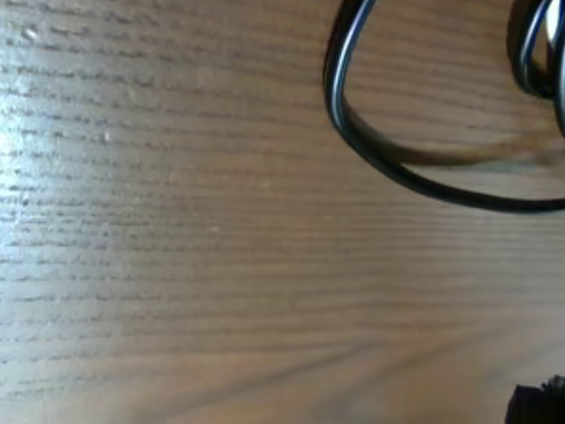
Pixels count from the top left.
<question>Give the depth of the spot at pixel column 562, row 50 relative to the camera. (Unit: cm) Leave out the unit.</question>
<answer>15.0</answer>
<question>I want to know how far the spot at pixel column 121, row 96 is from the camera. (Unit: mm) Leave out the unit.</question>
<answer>114</answer>
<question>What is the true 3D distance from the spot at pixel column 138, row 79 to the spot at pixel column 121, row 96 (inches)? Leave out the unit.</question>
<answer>0.2</answer>
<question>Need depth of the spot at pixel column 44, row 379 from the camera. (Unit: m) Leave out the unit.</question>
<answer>0.167</answer>
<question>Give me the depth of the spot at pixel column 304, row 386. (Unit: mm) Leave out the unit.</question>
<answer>237</answer>
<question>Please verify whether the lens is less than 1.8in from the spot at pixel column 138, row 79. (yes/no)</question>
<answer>no</answer>
